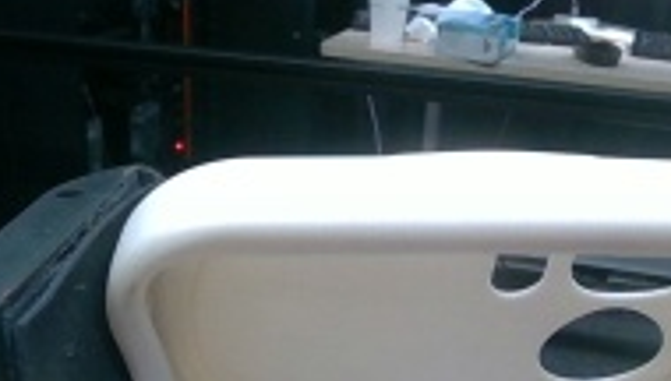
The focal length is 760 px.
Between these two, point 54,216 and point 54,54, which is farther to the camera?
point 54,54

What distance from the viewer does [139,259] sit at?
0.076 meters

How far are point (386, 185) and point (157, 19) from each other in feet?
6.650

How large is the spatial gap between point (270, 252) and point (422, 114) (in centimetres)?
164.9

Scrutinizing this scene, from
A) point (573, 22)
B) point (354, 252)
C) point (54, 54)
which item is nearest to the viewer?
point (354, 252)

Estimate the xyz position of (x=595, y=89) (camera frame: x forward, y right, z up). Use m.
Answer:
(0.998, 0.349, 0.135)

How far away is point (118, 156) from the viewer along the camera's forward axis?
1.908 m

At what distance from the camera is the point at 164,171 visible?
205.1cm

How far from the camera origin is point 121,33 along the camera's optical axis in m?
1.934

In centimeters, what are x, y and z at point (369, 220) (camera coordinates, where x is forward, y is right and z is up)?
(7.3, 0.3, -0.3)

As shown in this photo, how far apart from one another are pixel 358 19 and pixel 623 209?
1355 millimetres

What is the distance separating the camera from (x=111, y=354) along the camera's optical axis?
0.283 ft

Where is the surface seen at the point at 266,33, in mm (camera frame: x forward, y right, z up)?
(1886, -163, 384)

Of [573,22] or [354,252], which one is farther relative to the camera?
[573,22]

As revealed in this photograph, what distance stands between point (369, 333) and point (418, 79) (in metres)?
0.968

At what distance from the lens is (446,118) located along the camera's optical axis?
1.663 m

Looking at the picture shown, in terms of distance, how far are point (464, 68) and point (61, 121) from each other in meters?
0.827

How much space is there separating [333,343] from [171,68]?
41.91 inches

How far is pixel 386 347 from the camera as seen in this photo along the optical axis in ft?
0.290

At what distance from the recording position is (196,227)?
0.244ft

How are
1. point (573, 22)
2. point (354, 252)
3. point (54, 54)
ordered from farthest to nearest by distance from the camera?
point (573, 22)
point (54, 54)
point (354, 252)

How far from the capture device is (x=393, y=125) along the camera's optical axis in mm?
1725
